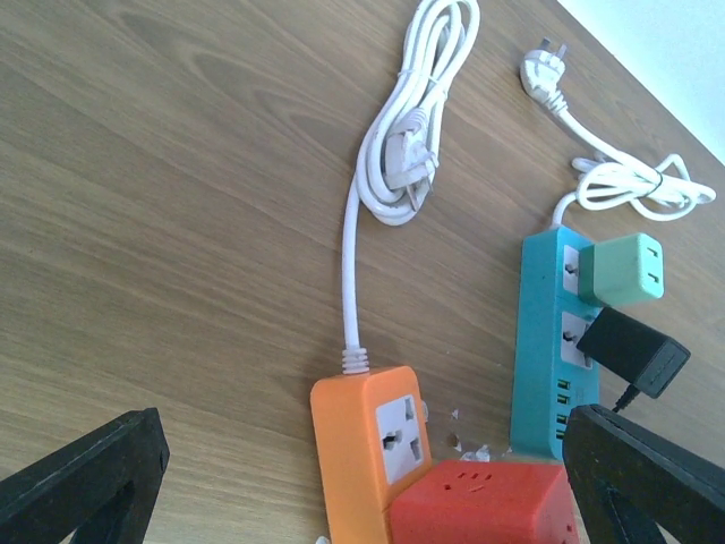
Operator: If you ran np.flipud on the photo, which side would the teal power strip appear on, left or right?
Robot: Right
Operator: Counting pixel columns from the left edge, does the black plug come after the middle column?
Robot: Yes
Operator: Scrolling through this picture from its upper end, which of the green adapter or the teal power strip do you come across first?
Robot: The green adapter
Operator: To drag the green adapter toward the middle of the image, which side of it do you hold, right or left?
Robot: Left
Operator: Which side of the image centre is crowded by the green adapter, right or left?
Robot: Right
